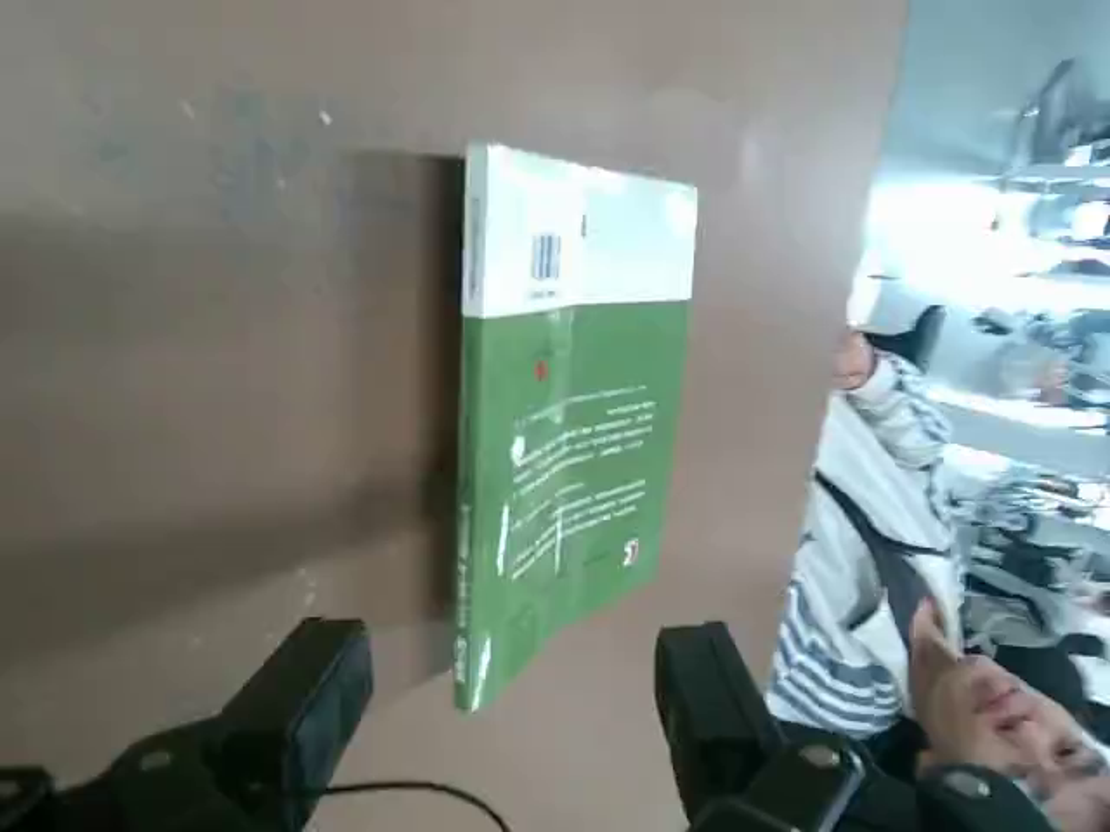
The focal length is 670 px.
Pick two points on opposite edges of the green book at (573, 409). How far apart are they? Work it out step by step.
True span ≈ 23.6 cm
Opposite edges: (566, 624), (582, 165)
Span in pixels = √((582 - 566)² + (624 - 165)²) = 459 px
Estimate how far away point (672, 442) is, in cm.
40.3
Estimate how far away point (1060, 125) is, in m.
4.041
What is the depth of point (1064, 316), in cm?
436.6
